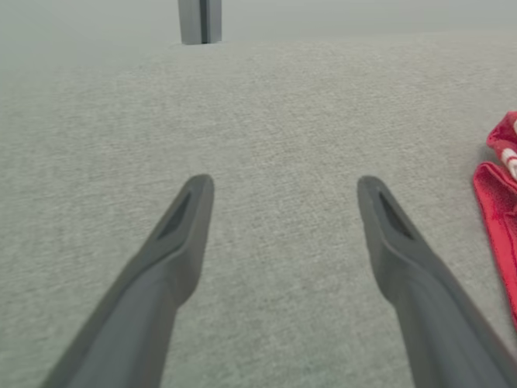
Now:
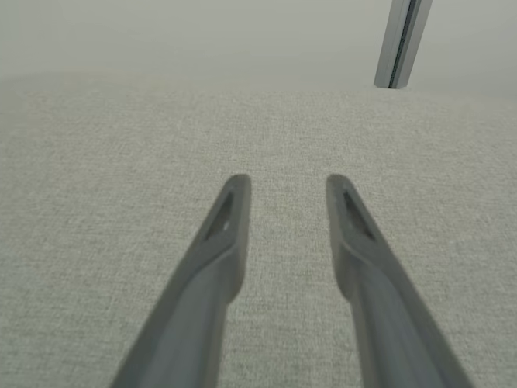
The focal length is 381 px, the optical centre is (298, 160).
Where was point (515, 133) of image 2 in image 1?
[298, 82]
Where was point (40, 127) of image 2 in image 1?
out of view
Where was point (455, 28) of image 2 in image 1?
out of view
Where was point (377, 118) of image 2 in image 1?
[105, 97]
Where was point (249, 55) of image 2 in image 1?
out of view
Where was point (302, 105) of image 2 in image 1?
out of view
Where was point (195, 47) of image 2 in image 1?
out of view
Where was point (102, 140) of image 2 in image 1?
out of view
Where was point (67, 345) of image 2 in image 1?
out of view
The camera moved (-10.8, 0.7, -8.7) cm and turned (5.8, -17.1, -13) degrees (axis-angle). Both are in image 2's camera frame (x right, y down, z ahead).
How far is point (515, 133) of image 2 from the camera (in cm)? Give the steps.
Same point in image 1: (298, 82)
Lens distortion: small
With the camera's turn undone = (298, 82) rotated by (-5.8, 17.1, 13) degrees = (428, 134)
Parallax in x = 428 - 515 = -87 px
Pixels from centre = 428 - 298 = 130 px
Depth = (focal length * move right - pixels from centre * move ahead) / parallax = (381 * (-10.8) - 130 * (-8.7)) / (-87) = (-4114.8 - (-1131)) / (-87) = -2983.8 / (-87) = 34.3 cm
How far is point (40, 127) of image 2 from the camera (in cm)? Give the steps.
Same point in image 1: out of view, so can't triangulate
Depth by eye ≈ 30.4 cm
